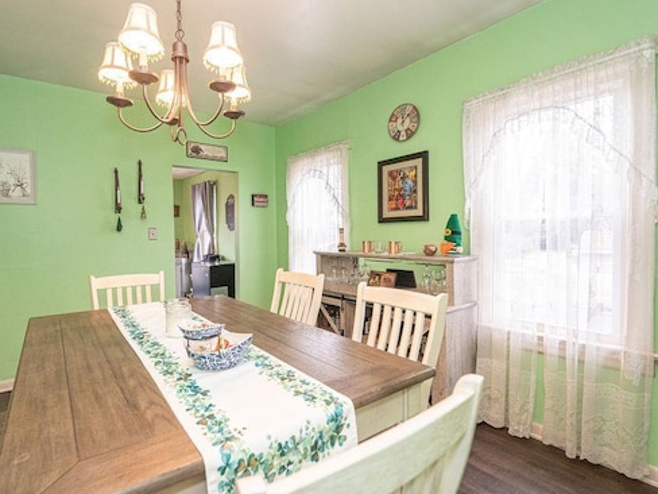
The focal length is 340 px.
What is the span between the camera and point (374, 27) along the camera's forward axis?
7.26 feet

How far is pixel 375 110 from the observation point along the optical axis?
3026mm

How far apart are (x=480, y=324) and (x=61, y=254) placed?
11.1 feet

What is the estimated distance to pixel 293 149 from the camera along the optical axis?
3922 millimetres

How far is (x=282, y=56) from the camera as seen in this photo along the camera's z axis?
2.48 m

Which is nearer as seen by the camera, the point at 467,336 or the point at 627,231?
the point at 627,231

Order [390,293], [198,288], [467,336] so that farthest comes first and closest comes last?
1. [198,288]
2. [467,336]
3. [390,293]

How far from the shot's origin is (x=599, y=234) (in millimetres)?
1904

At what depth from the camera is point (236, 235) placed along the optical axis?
3.99 m

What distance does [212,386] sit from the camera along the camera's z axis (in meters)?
0.94

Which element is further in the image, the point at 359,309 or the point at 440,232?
the point at 440,232

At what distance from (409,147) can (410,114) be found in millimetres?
256

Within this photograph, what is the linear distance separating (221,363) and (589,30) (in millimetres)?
2423

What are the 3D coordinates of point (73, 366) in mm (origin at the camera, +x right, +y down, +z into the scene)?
(-859, 399, 1049)

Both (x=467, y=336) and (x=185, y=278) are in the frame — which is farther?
(x=185, y=278)

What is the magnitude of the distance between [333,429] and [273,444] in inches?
6.8

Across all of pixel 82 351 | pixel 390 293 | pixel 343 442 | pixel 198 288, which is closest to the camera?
pixel 343 442

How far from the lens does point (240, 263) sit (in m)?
3.94

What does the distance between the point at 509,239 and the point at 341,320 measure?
1267 millimetres

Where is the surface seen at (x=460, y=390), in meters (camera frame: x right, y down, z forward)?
(0.22, 0.25, 0.61)

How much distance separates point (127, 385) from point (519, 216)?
7.17ft

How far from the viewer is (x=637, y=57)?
1762 mm

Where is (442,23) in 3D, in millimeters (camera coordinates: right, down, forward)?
(697, -1409, 2225)
